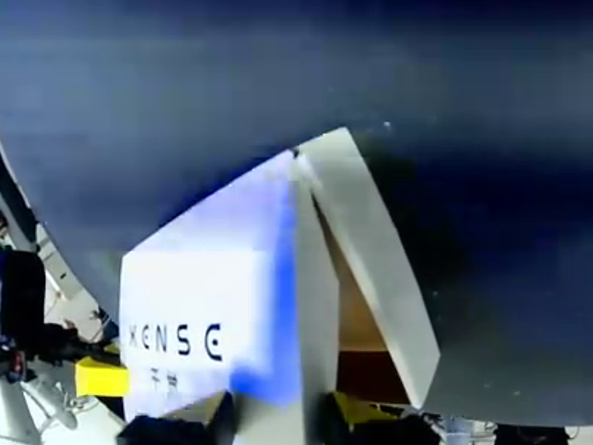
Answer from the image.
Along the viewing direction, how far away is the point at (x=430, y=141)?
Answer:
Approx. 11.2 cm
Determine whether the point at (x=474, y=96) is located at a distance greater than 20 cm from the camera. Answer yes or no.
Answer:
No
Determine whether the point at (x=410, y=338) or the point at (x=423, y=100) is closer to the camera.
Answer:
The point at (x=423, y=100)
